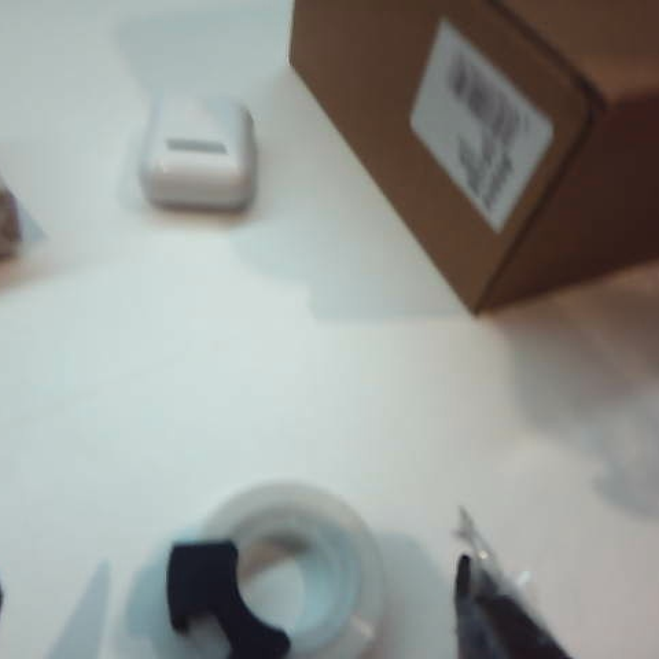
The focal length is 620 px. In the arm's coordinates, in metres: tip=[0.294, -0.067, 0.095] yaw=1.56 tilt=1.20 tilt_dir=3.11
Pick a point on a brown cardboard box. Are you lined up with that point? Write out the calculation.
Brown cardboard box: pixel (534, 133)
Spot straight below the gripper: below the picture
Error right in the picture ≈ 0.075 m
Error up in the picture ≈ 0.119 m
Picture right, in the arm's axes = (cos(yaw), sin(yaw)) = (cos(1.56), sin(1.56)) = (0.011, 1.000)
Picture up, in the arm's axes = (-sin(yaw), cos(yaw)) = (-1.000, 0.011)
Move = error right · picture right + error up · picture up = 0.075 · (0.011, 1.000) + 0.119 · (-1.000, 0.011) = (-0.118, 0.076) m
New position = tip + move = (0.294, -0.067) + (-0.118, 0.076) = (0.176, 0.009) m
Length of the move = √((-0.118)² + 0.076²) = 0.140 m
Lined up (within 0.02 m)? 0.140 ≥ 0.02, so no
